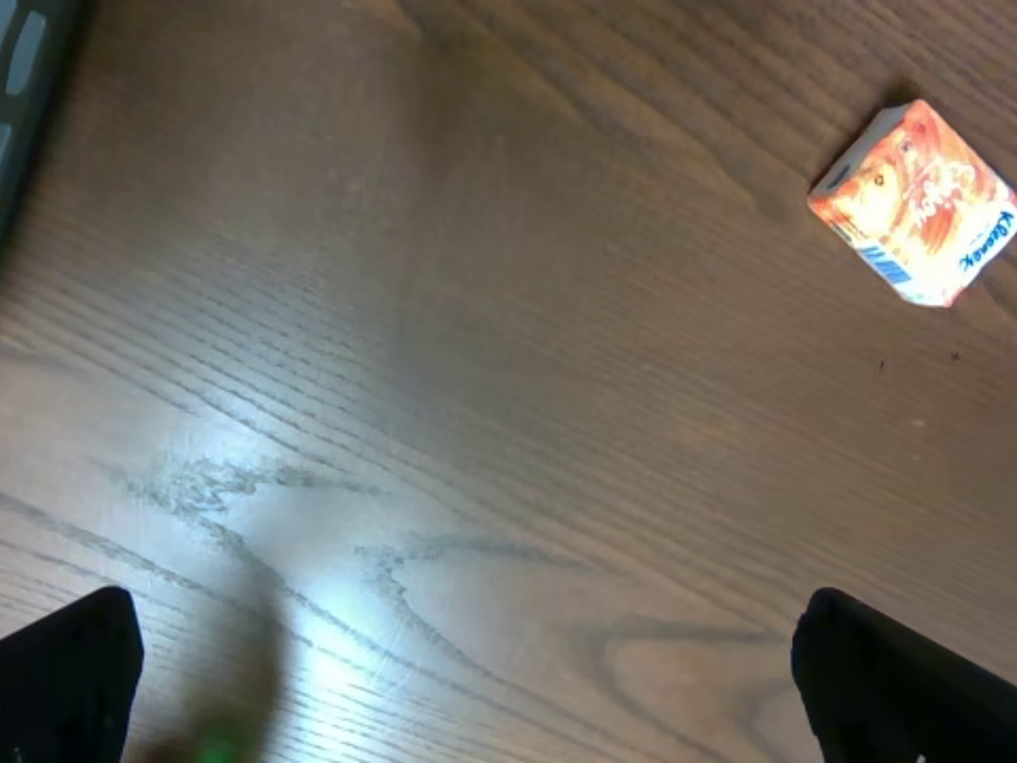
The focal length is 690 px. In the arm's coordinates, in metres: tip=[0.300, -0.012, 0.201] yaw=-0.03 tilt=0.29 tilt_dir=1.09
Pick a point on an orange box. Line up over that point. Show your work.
Orange box: pixel (914, 200)
Where the gripper would land: (399, 368)
Error right in the picture ≈ 0.209 m
Error up in the picture ≈ 0.073 m
Picture right, in the arm's axes = (cos(yaw), sin(yaw)) = (cos(-0.03), sin(-0.03)) = (1.000, -0.030)
Picture up, in the arm's axes = (-sin(yaw), cos(yaw)) = (0.030, 1.000)
Move = error right × picture right + error up × picture up = 0.209 × (1.000, -0.030) + 0.073 × (0.030, 1.000) = (0.211, 0.067) m
Goal = tip + move = (0.300, -0.012) + (0.211, 0.067) = (0.511, 0.055) m
Distance to move = √(0.211² + 0.067²) = 0.221 m
Already lined up (within 0.02 m)? 0.221 ≥ 0.02, so no
